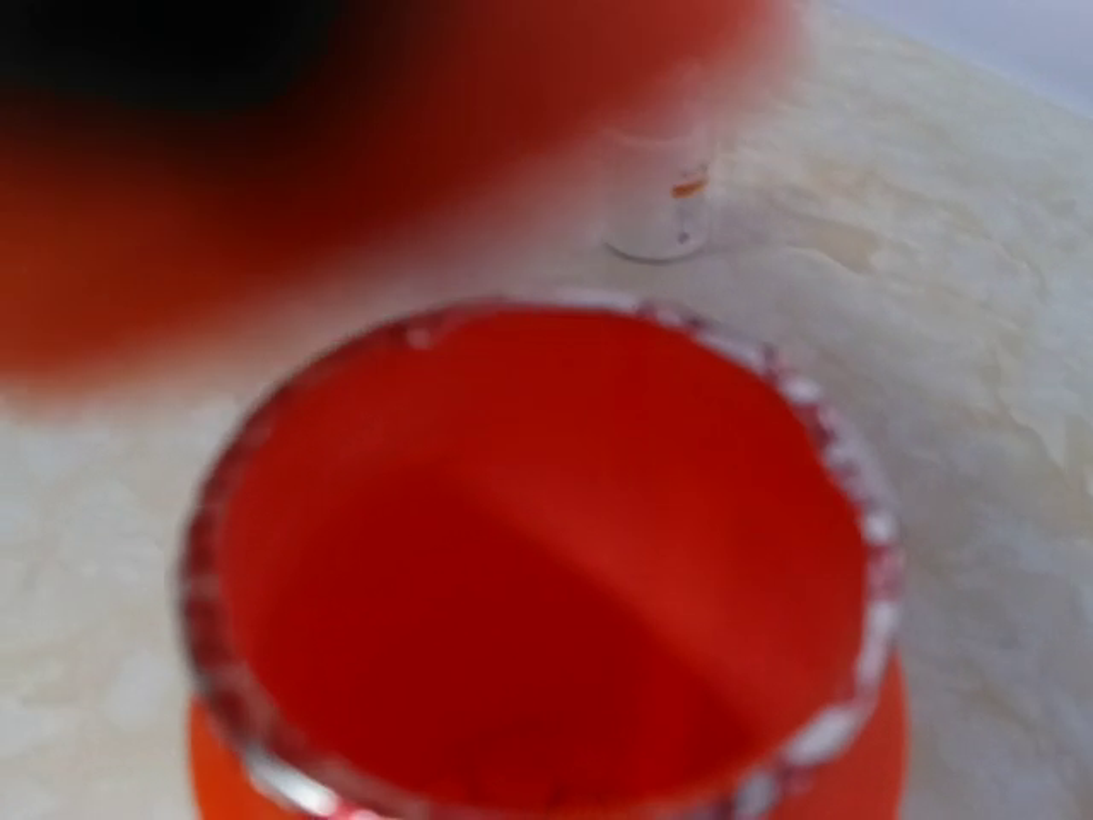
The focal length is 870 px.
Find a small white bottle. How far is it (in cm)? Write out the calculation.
Position in the image: (658, 154)
Edge pixels: (605, 164), (711, 164)
Apparent span = 711 − 605 = 106 px
True span ≈ 3.2 cm
Depth = focal length × true span ÷ apparent span = 870 × 3.2 ÷ 106 = 26.3 cm
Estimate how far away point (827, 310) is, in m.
0.250
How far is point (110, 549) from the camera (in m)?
0.193
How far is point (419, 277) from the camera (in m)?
0.273
